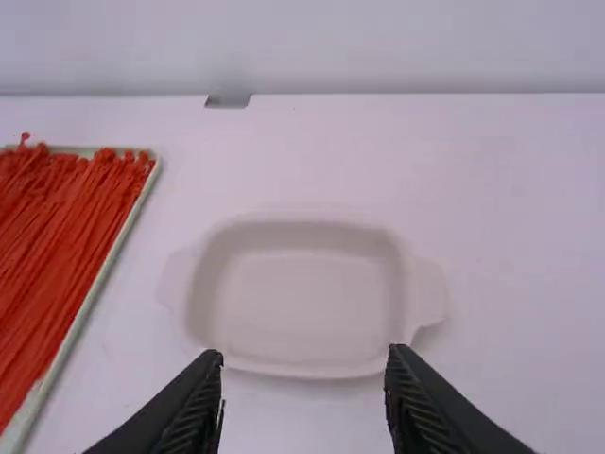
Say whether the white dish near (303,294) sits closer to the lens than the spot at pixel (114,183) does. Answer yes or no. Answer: yes
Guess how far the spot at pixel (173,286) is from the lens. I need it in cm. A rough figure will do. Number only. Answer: 32
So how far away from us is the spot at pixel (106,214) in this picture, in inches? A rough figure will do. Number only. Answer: 16
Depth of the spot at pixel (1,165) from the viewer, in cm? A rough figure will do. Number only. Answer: 48
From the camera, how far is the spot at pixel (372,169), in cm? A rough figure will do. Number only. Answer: 43
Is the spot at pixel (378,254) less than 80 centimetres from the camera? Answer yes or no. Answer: yes
